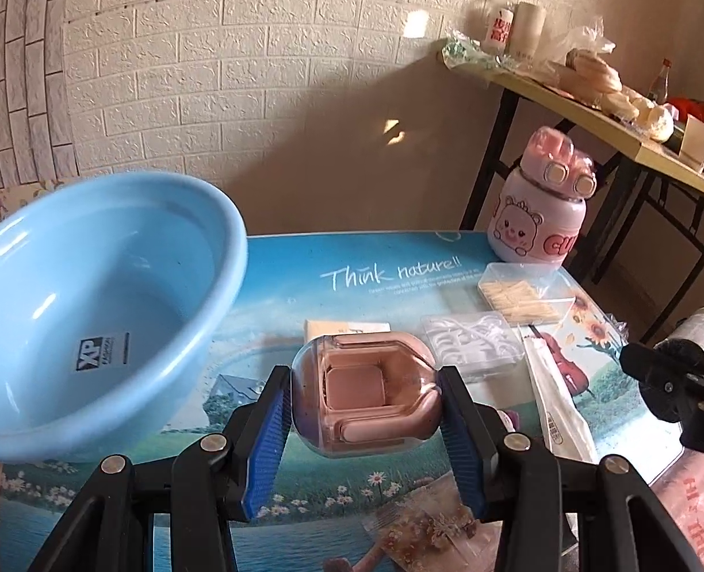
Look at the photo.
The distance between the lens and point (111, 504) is 2.0 in.
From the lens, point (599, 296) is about 50.3 in away.
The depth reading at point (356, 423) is 3.7 in.
